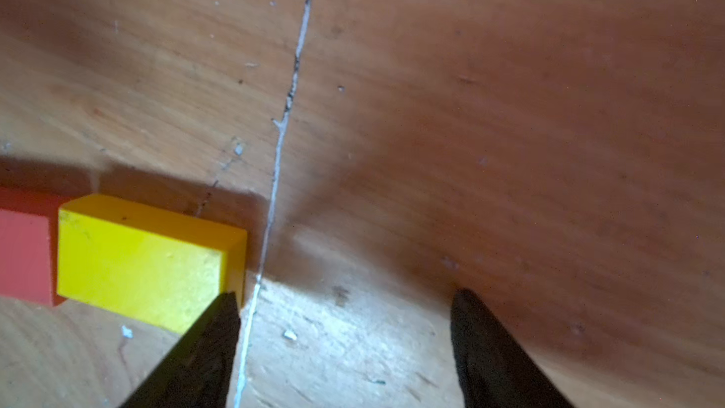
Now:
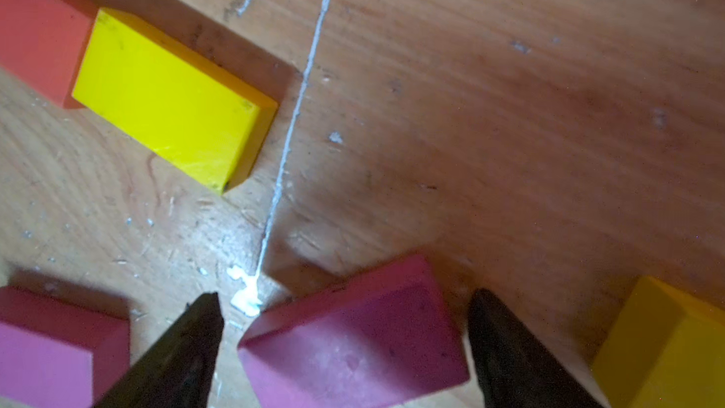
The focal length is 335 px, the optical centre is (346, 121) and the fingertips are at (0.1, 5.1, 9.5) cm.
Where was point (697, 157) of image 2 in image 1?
[613, 364]
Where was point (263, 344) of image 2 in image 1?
out of view
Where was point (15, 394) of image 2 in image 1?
out of view
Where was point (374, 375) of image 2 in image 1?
out of view
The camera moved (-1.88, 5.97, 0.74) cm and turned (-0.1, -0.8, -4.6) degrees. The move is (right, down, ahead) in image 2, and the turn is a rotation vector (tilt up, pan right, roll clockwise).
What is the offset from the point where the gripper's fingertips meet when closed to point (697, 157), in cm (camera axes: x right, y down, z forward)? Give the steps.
Match in image 1: (613, 364)
Lens distortion: small
Corrected for the turn = (613, 364) rotated by (0.1, 0.8, 4.6) degrees = (600, 387)
Disparity in y = 387 - 157 = 230 px
Pixels from centre = 387 - 121 = 266 px
Depth = (focal length × move down - pixels from centre × move ahead) / disparity = (335 × 5.97 - 266 × 0.74) / 230 = (1999.95 - 196.84) / 230 = 1803.11 / 230 = 7.8 cm
Right of the camera = (x - centre x) × depth / focal length = (697 - 346) × 7.8 / 335 = 8.2 cm
Down from the camera = (y - centre y) × depth / focal length = (157 - 121) × 7.8 / 335 = 0.8 cm
Offset = (right, down, depth) - fingertips = (8.2, 0.8, 7.8) - (0.1, 5.1, 9.5) = (8.1, -4.3, -1.7) cm
Is that point where the fingertips would close? no
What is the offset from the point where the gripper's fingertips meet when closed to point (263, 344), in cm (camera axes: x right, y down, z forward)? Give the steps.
Match in image 1: out of view, so can't triangulate
Depth ≈ 9.7 cm
Right of the camera ≈ -2.4 cm
Down from the camera ≈ 6.0 cm
Offset = (right, down, depth) - fingertips = (-2.4, 6.0, 9.7) - (0.1, 5.1, 9.5) = (-2.5, 0.9, 0.2) cm
Is that point where the fingertips would close? maybe
